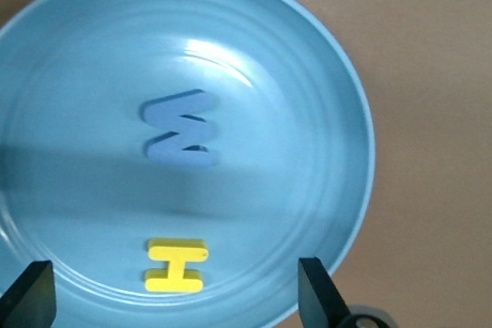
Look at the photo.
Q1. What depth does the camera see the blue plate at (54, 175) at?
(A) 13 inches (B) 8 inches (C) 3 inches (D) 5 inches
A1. (B) 8 inches

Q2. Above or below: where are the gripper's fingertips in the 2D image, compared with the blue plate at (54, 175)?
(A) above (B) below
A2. (B) below

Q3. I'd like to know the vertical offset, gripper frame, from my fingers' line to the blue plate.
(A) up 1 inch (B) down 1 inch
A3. (A) up 1 inch

